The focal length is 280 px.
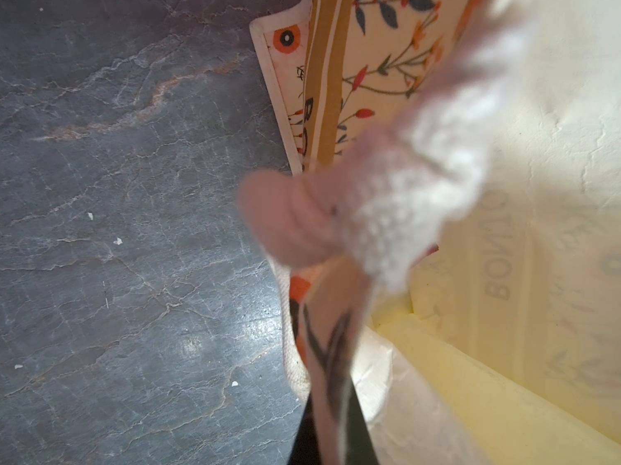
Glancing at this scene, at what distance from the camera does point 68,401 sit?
0.287 m

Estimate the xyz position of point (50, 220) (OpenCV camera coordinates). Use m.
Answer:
(-0.222, -0.010, 0.256)

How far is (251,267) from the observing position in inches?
11.73

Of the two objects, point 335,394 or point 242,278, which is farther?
point 242,278

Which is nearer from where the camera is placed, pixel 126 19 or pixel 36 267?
pixel 126 19

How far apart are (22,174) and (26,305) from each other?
10.7 cm

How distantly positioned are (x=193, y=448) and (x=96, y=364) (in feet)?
0.442

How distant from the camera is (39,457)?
0.291 m

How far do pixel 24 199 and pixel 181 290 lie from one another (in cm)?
14.1

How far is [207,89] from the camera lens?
0.260m

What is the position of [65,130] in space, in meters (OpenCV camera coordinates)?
(-0.202, -0.079, 0.246)

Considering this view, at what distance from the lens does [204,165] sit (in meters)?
0.272

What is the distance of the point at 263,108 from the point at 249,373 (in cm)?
26.5

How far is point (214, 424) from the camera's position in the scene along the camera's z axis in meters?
0.322

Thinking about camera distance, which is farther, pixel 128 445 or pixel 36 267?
pixel 128 445

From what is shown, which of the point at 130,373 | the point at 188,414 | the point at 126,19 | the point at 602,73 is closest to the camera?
the point at 602,73

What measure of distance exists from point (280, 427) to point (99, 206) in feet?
0.968

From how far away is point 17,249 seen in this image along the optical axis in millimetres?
256

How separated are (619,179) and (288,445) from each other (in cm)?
40.2

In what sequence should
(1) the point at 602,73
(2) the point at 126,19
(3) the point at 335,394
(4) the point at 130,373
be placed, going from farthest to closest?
(4) the point at 130,373 → (2) the point at 126,19 → (1) the point at 602,73 → (3) the point at 335,394

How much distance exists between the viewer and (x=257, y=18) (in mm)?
257

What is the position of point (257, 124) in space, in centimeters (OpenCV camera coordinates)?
(-5.1, -9.8, 27.4)

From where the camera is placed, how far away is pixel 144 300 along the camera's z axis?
283 mm
